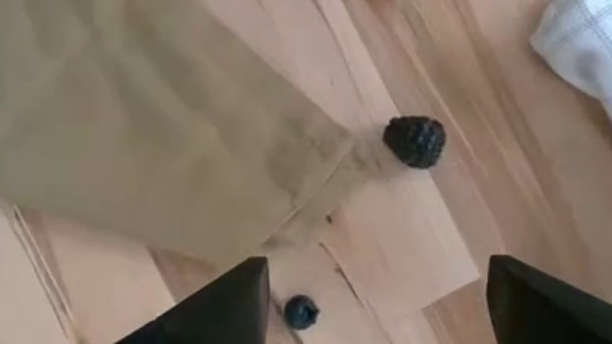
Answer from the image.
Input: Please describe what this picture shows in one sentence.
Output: The picture shows a wooden surface with a brown, paper-like sheet, two small dark berries and part of a pale cloth, with dark gripper fingers at the lower edge.
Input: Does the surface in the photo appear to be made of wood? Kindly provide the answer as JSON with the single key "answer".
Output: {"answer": "yes"}
Input: From where this photo was taken, how far away is the blackberry @ column 415, row 143?
Output: ~21.3 cm.
Input: Estimate, in the real 3D scene, the distance from the spot at pixel column 406, row 306 to the blackberry @ column 415, row 143.
Output: ~7.7 cm.
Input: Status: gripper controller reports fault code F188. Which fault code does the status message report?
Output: The reported fault code is F188.
